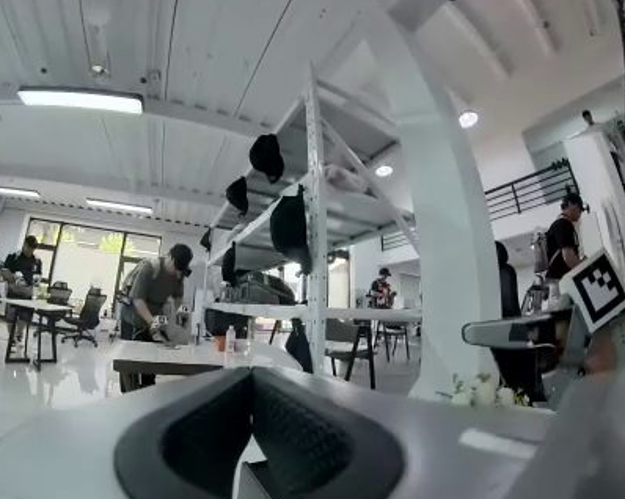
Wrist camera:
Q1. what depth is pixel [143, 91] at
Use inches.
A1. around 65.1 inches

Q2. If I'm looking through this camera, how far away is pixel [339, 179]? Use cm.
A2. around 82.3 centimetres

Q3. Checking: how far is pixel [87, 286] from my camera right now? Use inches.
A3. around 127.4 inches

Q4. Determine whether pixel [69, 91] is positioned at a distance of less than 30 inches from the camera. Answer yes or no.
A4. no

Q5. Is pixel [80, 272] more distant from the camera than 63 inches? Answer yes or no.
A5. yes

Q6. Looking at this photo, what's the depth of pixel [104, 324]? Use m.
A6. around 3.486 metres

